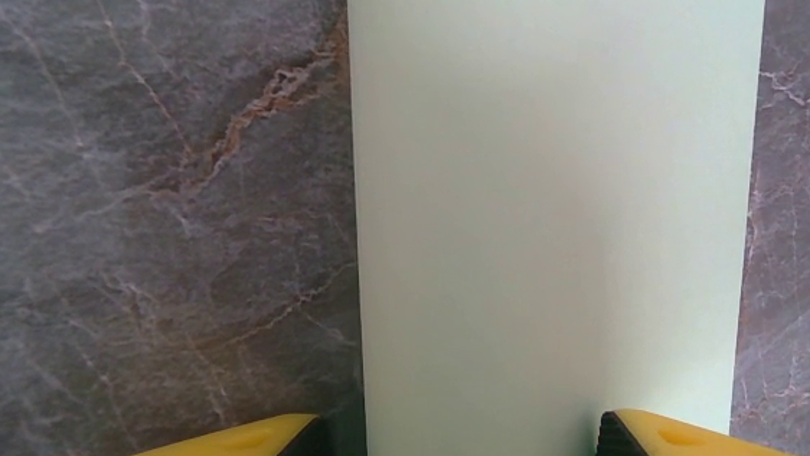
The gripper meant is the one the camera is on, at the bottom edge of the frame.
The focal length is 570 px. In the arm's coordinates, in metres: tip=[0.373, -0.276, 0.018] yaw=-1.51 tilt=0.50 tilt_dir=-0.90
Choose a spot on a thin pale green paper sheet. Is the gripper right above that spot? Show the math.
Thin pale green paper sheet: at (555, 35)
Going straight down, the gripper lands at: (450, 421)
Error right in the picture ~ 0.020 m
Error up in the picture ~ 0.065 m
Picture right, in the arm's axes = (cos(yaw), sin(yaw)) = (cos(-1.51), sin(-1.51)) = (0.061, -0.998)
Picture up, in the arm's axes = (-sin(yaw), cos(yaw)) = (0.998, 0.061)
Move = error right * picture right + error up * picture up = 0.020 * (0.061, -0.998) + 0.065 * (0.998, 0.061) = (0.066, -0.016) m
New position = tip + move = (0.373, -0.276) + (0.066, -0.016) = (0.439, -0.292) m
Distance to move = sqrt(0.066**2 + (-0.016)**2) = 0.068 m
Lined up (within 0.02 m)? 0.068 >= 0.02, so no
